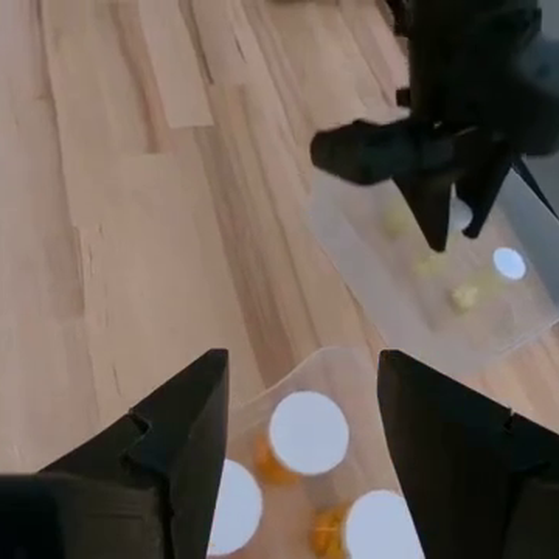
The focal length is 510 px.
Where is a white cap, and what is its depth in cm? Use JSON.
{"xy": [308, 426], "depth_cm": 27.5}
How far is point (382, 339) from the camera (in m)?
0.391
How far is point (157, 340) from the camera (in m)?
0.355
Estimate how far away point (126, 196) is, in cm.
40.6
